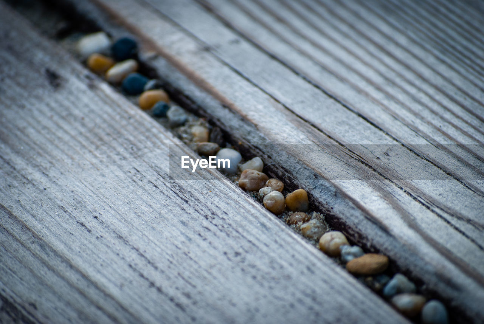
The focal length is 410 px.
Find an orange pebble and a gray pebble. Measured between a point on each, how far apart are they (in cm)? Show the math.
Orange pebble: pixel (152, 98), depth ~ 14.1 cm
Gray pebble: pixel (93, 44), depth ~ 15.5 cm
Difference in the image plane ~ 3.4 cm
Depth difference = 15.5 - 14.1 = 1.4 cm
Straight-line distance = sqrt(difference in the image plane**2 + depth difference**2) = sqrt(3.4**2 + 1.4**2) = 3.7 cm
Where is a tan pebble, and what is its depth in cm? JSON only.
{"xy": [368, 264], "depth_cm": 10.5}
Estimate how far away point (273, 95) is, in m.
0.14
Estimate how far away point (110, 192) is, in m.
0.12
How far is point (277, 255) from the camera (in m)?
0.11
